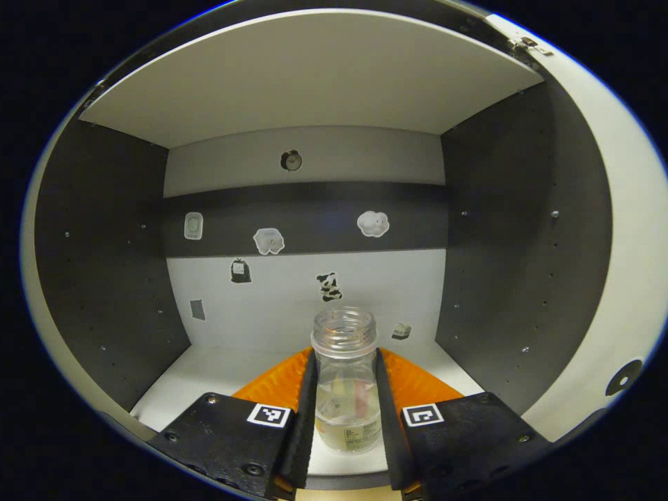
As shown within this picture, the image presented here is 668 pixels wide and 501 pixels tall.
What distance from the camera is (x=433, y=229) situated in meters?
0.315

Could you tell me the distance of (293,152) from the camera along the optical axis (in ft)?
0.963

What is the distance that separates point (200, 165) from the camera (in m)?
0.291

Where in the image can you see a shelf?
[307, 76]

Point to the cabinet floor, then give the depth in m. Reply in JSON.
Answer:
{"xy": [208, 369], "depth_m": 0.282}

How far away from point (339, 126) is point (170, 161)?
29.8cm

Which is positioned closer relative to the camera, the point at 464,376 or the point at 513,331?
the point at 513,331

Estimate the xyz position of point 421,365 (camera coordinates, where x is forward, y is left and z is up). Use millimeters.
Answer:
(286, -134, -205)

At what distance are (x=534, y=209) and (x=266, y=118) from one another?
0.346 meters

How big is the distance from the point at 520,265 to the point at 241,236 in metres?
0.358

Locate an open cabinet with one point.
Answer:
[111,277]

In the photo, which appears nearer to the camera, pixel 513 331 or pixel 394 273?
pixel 513 331

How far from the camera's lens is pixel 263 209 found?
306 mm

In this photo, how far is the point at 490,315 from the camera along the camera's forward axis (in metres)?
0.207

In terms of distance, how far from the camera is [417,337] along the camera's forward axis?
0.344 meters

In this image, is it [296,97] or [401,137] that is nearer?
[296,97]

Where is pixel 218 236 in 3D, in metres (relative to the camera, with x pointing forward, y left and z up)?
(0.311, 0.179, 0.024)

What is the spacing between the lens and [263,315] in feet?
1.096

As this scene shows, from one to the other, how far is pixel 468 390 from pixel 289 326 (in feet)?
0.970

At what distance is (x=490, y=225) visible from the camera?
8.37 inches
